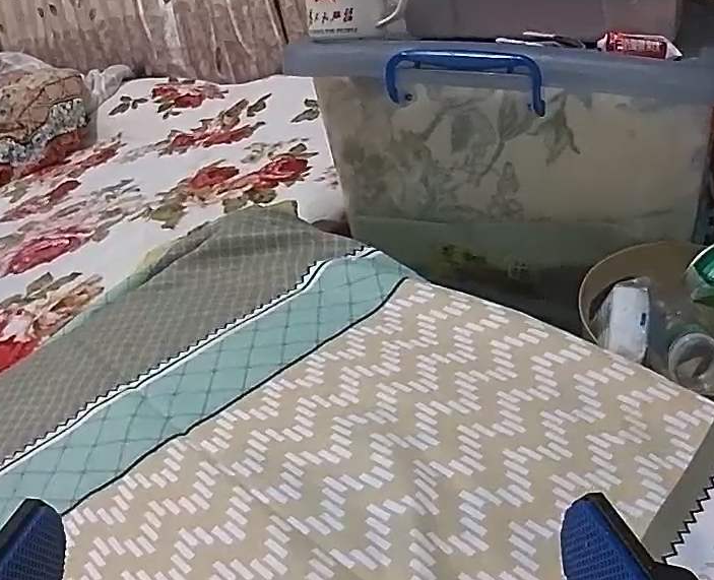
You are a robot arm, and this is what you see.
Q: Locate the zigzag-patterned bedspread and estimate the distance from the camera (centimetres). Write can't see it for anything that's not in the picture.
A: (335, 517), 32.8 cm
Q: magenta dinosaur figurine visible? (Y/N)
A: N
